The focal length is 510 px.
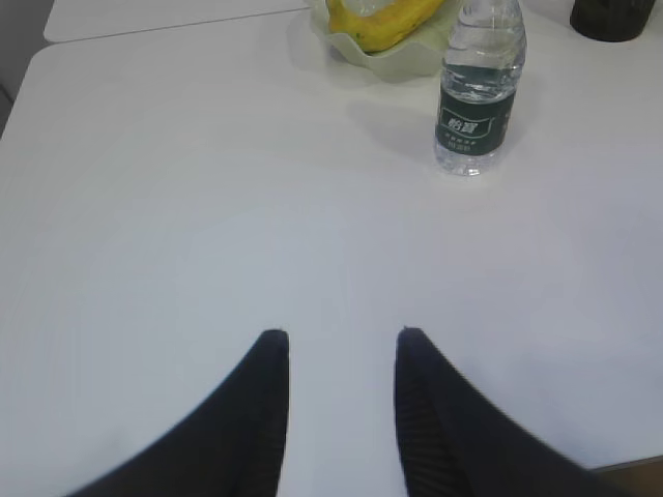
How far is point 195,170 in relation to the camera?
483mm

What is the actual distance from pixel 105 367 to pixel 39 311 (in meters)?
0.080

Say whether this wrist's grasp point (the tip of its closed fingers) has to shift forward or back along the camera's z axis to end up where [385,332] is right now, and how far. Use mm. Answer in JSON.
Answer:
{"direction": "forward", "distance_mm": 246}

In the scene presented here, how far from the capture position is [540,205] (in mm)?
427

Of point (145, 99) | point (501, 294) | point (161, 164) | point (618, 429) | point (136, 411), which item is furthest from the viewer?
point (145, 99)

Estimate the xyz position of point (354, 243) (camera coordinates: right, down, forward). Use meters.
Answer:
(0.018, 0.010, 0.416)

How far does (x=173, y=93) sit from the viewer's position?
561 mm

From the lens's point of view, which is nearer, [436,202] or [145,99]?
[436,202]

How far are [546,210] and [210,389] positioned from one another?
0.976 feet

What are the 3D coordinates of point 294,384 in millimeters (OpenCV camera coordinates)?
(-26, 104, 348)

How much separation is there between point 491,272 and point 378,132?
18.6 cm

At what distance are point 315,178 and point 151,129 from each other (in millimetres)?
188

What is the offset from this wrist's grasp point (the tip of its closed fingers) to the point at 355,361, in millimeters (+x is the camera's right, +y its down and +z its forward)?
(14, 55, 234)

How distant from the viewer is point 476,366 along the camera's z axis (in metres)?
0.346

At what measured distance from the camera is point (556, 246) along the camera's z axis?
40.0cm

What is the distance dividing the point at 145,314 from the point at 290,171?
0.179 meters

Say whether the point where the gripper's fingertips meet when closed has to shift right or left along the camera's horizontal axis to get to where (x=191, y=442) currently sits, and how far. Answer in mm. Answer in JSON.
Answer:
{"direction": "left", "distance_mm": 23}

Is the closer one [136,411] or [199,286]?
[136,411]

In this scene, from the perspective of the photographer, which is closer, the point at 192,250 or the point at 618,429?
the point at 618,429

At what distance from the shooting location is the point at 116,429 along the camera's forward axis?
33.9 cm

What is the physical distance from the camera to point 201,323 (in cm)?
38.1

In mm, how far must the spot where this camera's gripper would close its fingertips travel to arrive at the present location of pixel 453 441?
49

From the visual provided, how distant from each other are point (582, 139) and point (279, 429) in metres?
0.458

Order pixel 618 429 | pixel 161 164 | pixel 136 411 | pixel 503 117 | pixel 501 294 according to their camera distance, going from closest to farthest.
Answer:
1. pixel 618 429
2. pixel 136 411
3. pixel 501 294
4. pixel 503 117
5. pixel 161 164

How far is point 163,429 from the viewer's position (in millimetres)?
337

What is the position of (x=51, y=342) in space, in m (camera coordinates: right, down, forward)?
(-0.208, 0.082, 0.381)

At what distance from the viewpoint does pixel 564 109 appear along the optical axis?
19.67 inches
